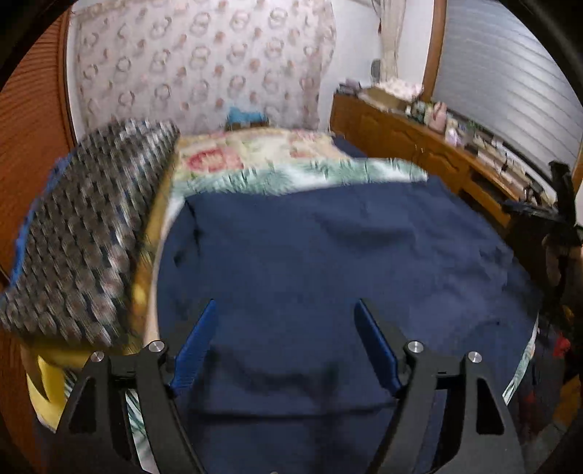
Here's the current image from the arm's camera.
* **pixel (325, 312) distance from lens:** 183 mm.
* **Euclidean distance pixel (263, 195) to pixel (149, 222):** 151 mm.
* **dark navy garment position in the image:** (328, 262)
